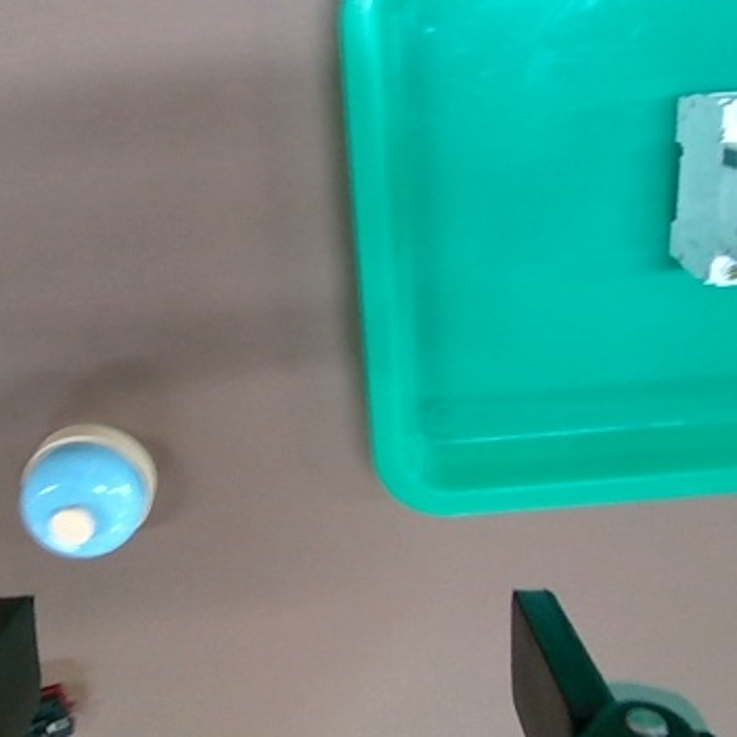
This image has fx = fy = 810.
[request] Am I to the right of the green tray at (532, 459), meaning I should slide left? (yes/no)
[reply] no
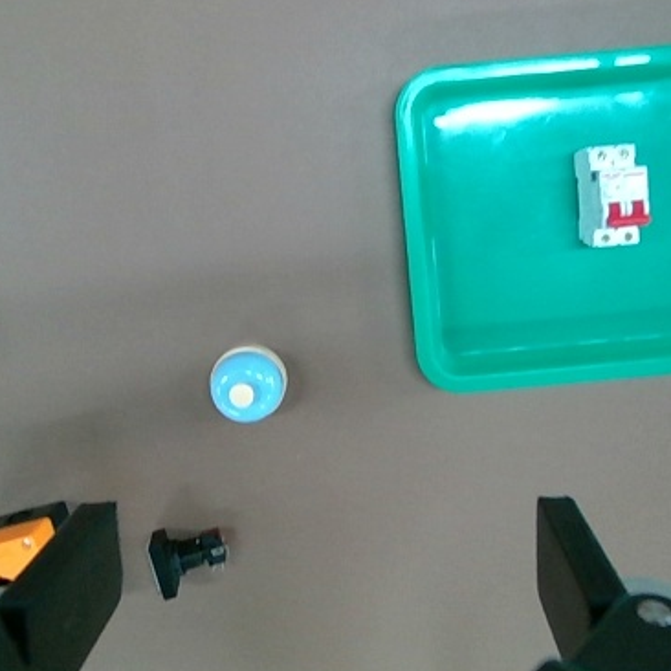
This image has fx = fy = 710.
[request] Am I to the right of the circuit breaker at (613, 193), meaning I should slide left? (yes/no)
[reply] no
